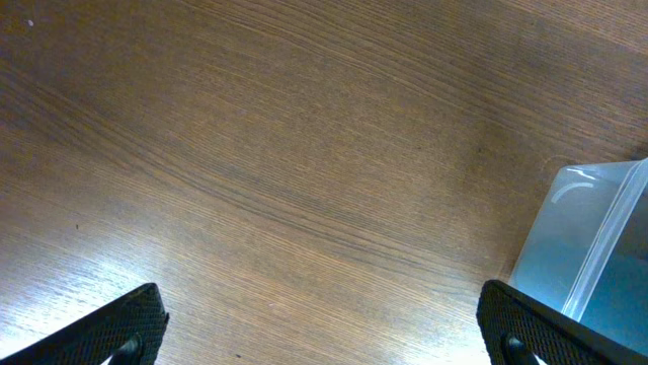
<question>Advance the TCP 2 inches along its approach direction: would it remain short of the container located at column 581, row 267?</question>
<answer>Yes.</answer>
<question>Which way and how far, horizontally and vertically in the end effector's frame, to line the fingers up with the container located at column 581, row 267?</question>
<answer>You'd move 6.5 inches to the right and 2.7 inches down.</answer>
